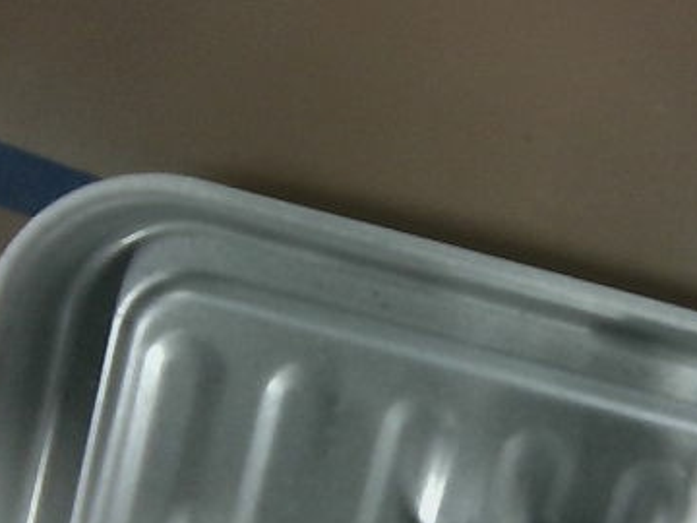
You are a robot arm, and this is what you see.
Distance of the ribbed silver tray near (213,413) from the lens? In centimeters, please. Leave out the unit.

15.1

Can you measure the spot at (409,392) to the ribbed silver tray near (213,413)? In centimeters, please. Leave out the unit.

3.3

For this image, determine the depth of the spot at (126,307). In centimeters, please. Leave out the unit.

15.1

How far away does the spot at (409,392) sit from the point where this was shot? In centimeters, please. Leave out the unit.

14.6

